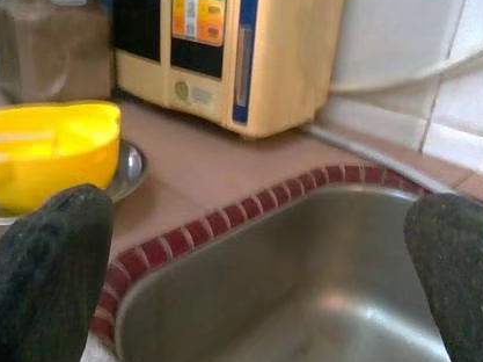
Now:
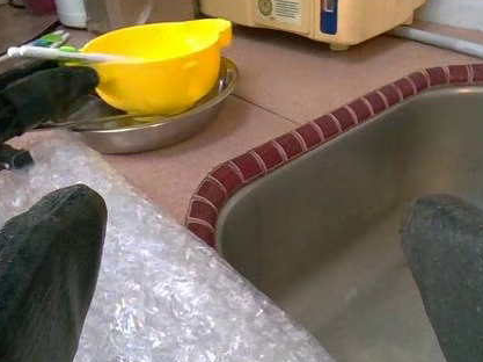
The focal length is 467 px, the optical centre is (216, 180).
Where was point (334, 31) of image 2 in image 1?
[244, 123]
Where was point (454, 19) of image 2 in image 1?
[349, 122]
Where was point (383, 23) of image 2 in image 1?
[289, 120]
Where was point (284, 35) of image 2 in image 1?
[198, 120]
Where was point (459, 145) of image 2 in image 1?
[351, 238]
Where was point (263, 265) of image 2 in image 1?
[163, 353]
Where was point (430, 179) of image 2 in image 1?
[325, 268]
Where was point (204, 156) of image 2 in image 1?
hidden
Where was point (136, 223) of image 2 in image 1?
hidden
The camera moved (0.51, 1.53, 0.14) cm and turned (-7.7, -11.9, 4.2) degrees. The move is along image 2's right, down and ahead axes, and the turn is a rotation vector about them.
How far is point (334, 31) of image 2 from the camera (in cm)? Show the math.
Same point in image 1: (244, 123)
Lens distortion: small
Corrected for the turn = (244, 123) rotated by (7.7, 11.9, -4.2) degrees = (339, 49)
Shift in y = 49 - 31 = 18 px
Pixels from centre = 49 - 180 = -131 px
Depth = (focal length · move down - pixels from centre · move ahead) / shift = (467 · 1.53 - (-131) · 0.14) / 18 = (714.51 - (-18.34)) / 18 = 732.85 / 18 = 40.7 cm
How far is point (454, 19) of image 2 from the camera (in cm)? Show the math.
Same point in image 1: (349, 122)
Lens distortion: small
Corrected for the turn = (349, 122) rotated by (7.7, 11.9, -4.2) degrees = (460, 34)
Shift in y = 34 - 19 = 15 px
Pixels from centre = 34 - 180 = -146 px
Depth = (focal length · move down - pixels from centre · move ahead) / shift = (467 · 1.53 - (-146) · 0.14) / 15 = (714.51 - (-20.44)) / 15 = 734.95 / 15 = 49.0 cm
